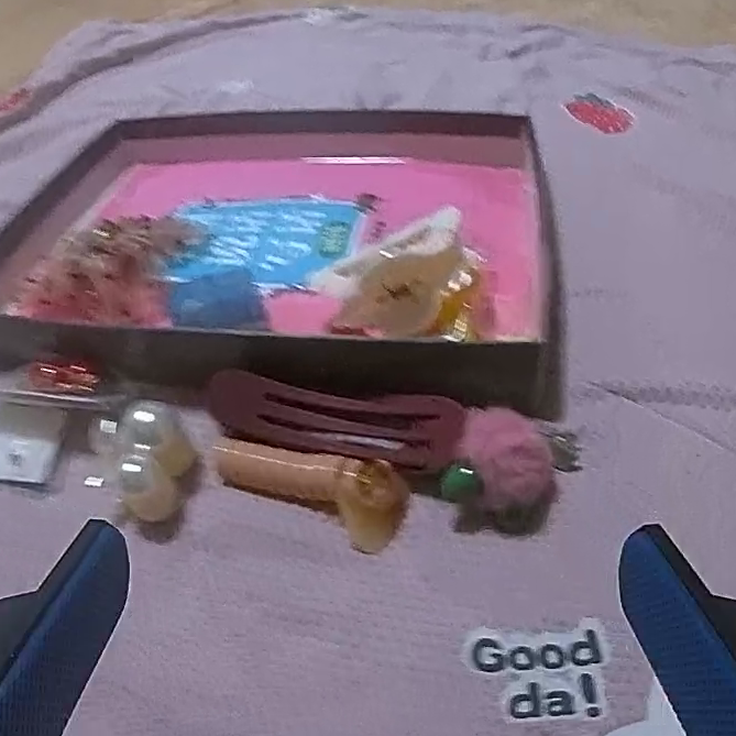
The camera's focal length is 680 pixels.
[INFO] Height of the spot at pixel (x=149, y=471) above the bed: 0.021 m.
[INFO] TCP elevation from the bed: 0.100 m.
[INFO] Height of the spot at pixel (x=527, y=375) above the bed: 0.016 m.
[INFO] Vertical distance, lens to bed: 0.217 m.
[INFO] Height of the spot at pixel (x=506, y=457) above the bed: 0.025 m.
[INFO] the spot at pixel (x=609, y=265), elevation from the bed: 0.000 m.
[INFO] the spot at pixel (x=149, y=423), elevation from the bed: 0.027 m.
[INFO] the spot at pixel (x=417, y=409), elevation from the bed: 0.015 m.
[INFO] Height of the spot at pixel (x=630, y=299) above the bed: 0.000 m.
